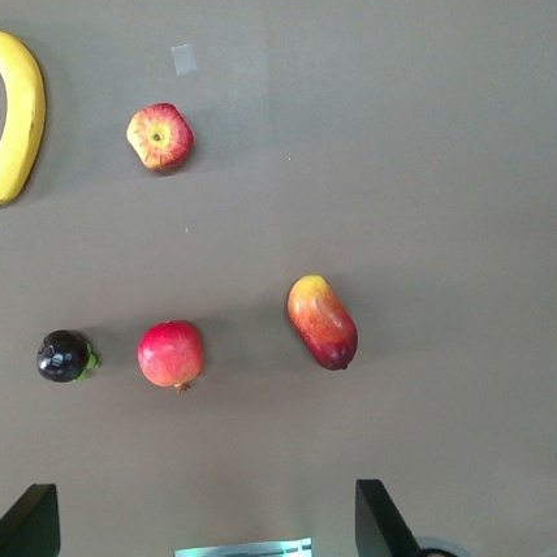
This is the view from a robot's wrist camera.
The forward offset of the apple at (x=158, y=133) from the gripper's fingertips along the gripper's pointing direction is 389 mm.
Measured sideways from the fingers, the position of the apple at (x=158, y=133) is 79 mm to the left.
Relative to where the jaws point in the wrist view, the apple at (x=158, y=133) is 208 mm up.
